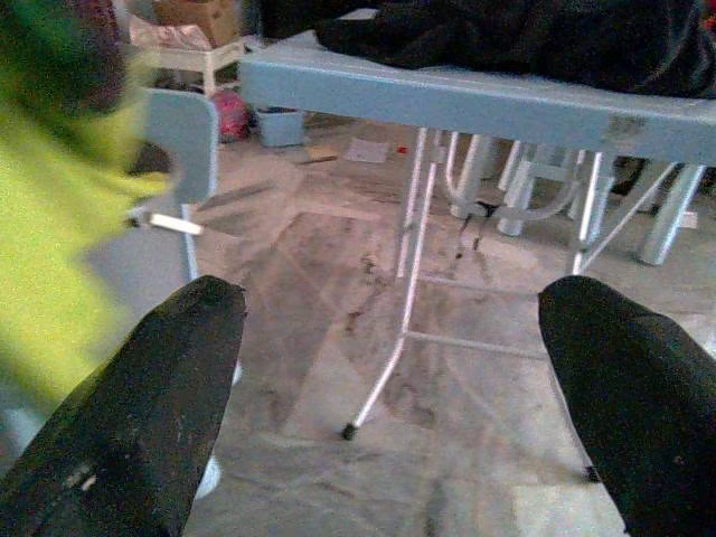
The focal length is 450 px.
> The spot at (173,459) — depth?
~6.6 centimeters
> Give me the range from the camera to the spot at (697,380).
~6.2 centimeters
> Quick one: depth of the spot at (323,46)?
~55.9 centimeters
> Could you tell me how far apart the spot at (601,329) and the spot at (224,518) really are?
~92.9 centimeters
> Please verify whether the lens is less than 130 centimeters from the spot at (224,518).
Yes
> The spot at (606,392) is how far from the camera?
~7.7 centimeters
